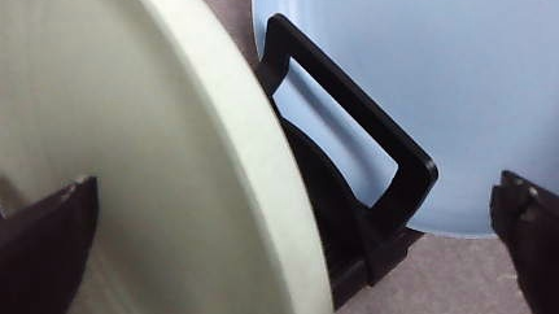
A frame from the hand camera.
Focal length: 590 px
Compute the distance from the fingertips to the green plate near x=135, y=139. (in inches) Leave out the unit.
2.8
